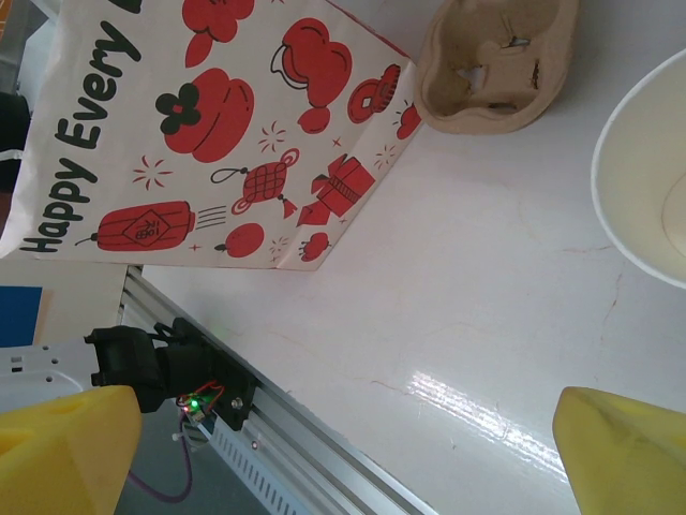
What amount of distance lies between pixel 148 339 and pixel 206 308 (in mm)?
102

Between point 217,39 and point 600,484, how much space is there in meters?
0.237

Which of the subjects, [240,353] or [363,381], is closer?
[363,381]

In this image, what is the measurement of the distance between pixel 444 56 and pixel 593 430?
29.0 centimetres

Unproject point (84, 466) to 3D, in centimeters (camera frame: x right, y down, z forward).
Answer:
(-4.7, 3.8, 7.7)

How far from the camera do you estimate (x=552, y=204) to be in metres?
0.286

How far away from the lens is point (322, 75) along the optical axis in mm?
271

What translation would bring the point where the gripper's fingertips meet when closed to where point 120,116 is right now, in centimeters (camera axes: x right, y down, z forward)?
(-11.4, -10.6, 11.9)

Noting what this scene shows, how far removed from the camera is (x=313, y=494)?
0.411m

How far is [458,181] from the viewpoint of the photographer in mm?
335

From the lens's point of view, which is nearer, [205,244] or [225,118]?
[225,118]

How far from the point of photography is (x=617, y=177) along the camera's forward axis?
0.170 meters

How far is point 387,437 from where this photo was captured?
1.178 ft

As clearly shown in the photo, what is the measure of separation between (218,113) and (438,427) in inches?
10.84

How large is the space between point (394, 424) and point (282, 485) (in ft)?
0.558

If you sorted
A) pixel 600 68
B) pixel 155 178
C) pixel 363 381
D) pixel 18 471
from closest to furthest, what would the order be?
pixel 18 471, pixel 155 178, pixel 600 68, pixel 363 381

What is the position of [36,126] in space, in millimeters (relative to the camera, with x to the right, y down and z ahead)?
(-142, -61, 195)

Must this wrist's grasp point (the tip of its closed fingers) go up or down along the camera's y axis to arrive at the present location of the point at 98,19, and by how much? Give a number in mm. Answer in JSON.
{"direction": "up", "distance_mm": 138}

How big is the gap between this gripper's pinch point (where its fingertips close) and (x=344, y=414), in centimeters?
31.9

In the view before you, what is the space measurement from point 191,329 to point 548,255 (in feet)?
1.519

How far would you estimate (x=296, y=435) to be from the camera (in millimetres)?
434

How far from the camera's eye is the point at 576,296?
27.1 centimetres

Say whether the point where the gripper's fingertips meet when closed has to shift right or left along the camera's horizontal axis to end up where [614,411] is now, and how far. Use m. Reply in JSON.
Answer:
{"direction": "right", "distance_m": 0.050}

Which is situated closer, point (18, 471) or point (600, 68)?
point (18, 471)

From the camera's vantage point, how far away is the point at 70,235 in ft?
0.787

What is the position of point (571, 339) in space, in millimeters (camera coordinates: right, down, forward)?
(149, 53, 270)

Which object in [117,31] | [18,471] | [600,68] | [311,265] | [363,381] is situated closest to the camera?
[18,471]
